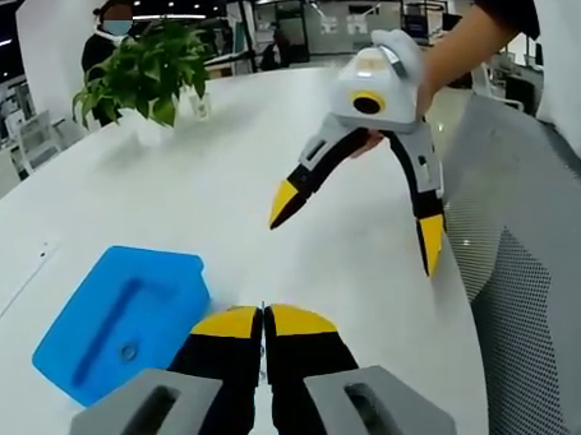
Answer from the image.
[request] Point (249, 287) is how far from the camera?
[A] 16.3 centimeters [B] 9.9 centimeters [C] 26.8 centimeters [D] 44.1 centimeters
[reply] C
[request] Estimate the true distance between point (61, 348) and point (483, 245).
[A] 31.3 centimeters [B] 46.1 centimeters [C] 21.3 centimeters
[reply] B
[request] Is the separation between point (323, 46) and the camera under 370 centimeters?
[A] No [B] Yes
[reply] A
